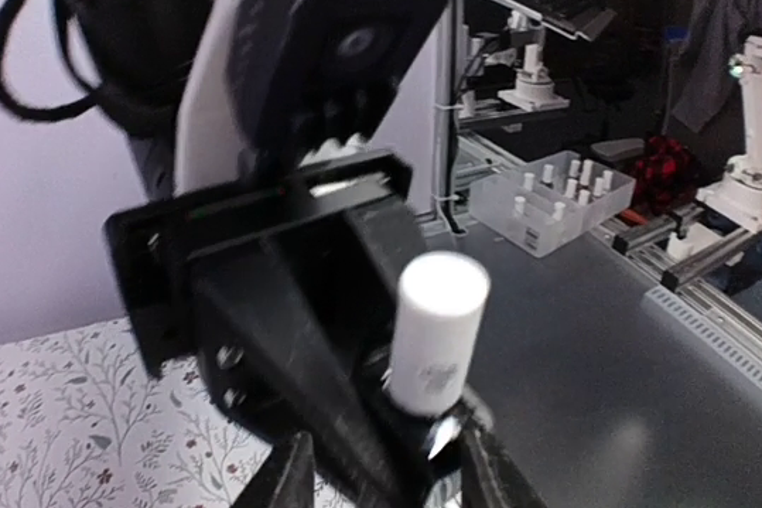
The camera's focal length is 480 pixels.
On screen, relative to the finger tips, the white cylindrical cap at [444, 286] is higher.
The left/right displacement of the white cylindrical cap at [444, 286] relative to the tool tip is 1.0 cm to the right.
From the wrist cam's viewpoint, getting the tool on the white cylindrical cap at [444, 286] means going up.
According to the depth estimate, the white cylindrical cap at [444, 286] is 8.3 cm from the camera.
